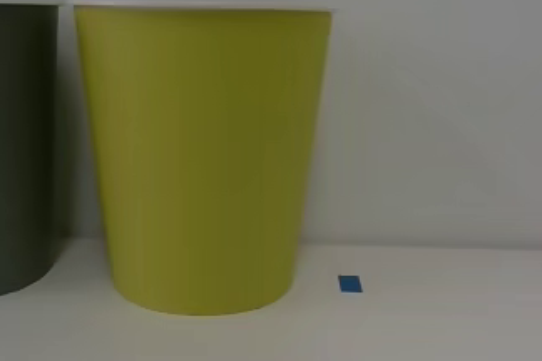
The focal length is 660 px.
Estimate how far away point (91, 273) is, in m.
0.59
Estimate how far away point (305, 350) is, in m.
0.47
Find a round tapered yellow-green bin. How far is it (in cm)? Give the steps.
Position in the image: (201, 151)
Edges: (198, 313), (203, 7)
Apparent size = √((203 - 198)² + (313 - 7)²) = 306 px
Physical size ≈ 22.5 cm
Distance from the camera = focal length · physical size / apparent size = 660 · 22.5 / 306 = 48.5 cm
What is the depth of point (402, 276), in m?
0.60
